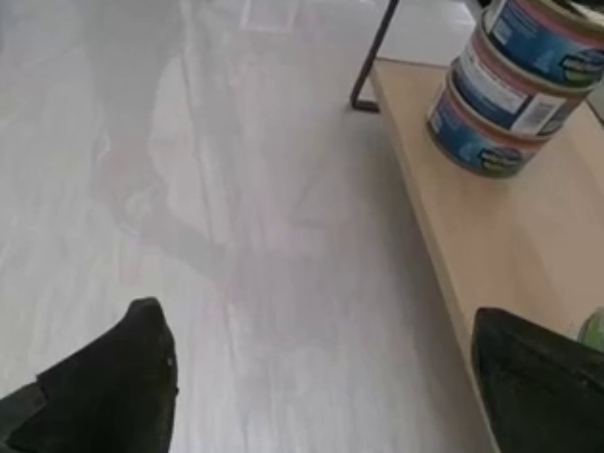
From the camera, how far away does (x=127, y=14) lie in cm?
50.9

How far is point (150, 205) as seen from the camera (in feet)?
1.305

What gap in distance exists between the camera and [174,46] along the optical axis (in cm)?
50.1

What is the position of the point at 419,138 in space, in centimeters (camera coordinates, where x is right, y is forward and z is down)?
(8.3, 44.2, -6.2)

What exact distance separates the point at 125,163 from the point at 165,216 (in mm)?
51

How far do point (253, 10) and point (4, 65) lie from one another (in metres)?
0.227

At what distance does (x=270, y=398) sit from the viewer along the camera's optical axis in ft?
1.125

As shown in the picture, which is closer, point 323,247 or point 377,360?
point 377,360

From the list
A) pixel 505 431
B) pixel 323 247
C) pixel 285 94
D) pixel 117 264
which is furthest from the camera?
pixel 285 94

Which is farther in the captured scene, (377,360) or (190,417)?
(377,360)

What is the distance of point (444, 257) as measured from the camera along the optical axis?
38.0cm

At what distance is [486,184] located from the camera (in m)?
0.434

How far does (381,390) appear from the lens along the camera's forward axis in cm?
36.6

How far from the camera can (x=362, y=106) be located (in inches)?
20.46

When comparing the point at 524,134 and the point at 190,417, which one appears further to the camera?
the point at 524,134

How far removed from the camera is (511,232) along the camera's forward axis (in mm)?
413

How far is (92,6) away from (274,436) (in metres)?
0.374

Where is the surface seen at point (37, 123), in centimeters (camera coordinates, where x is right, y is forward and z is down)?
(-17.9, 41.1, -7.0)

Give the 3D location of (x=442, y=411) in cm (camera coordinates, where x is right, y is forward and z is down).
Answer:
(8.3, 37.0, 11.0)

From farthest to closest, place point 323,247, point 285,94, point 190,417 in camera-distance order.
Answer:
point 285,94, point 323,247, point 190,417

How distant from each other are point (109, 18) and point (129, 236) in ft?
0.720

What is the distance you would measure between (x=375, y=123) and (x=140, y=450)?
0.456m

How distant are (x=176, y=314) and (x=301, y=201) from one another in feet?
0.421
